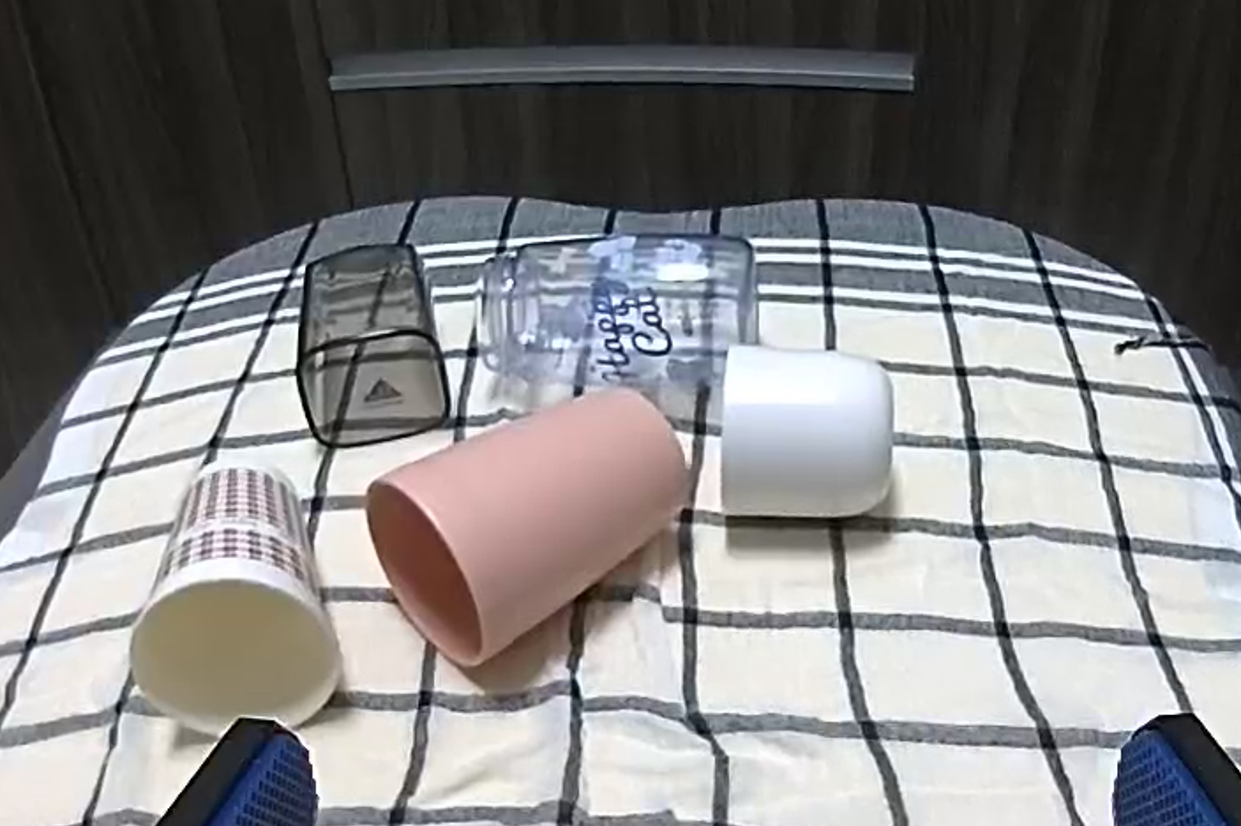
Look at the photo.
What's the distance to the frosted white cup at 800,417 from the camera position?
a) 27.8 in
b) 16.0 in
b
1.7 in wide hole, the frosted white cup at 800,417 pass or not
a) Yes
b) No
b
